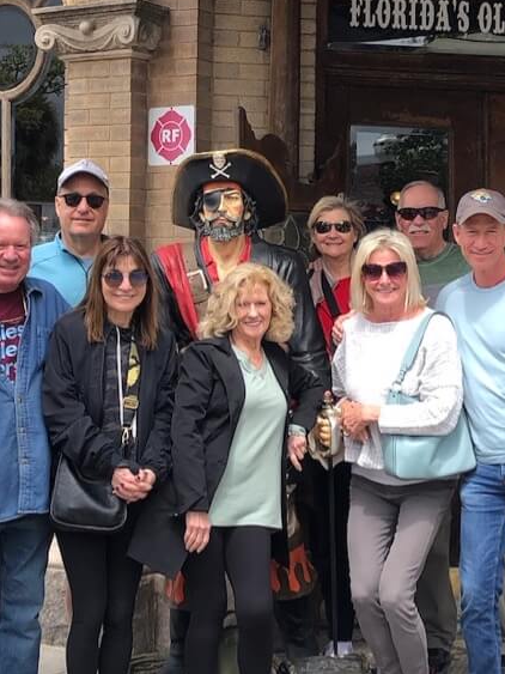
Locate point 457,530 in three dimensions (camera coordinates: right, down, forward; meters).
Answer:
(1.06, 1.00, 6.13)

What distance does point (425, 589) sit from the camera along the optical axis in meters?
5.04

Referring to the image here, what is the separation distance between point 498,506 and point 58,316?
1.76 m

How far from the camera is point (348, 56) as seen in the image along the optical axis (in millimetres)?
5944

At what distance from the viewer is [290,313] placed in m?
4.38

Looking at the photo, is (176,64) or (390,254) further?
(176,64)

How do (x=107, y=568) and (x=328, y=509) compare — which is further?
(x=328, y=509)

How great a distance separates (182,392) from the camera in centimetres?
420

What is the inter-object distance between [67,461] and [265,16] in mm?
2681

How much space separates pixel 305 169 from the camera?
229 inches

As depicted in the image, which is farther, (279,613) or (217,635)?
(279,613)

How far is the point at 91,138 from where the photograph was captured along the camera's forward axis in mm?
5808

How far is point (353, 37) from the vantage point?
19.6 ft

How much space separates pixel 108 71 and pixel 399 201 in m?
1.57

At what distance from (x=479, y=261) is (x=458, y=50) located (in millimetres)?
2140

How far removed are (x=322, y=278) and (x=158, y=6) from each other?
1641 mm

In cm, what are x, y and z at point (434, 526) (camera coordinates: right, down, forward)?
(68, 70, 439)

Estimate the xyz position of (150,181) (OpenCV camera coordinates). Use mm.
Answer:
(-503, -765, 5804)

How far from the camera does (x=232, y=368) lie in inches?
167

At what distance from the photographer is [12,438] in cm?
419

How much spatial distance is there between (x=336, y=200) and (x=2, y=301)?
1.48 meters
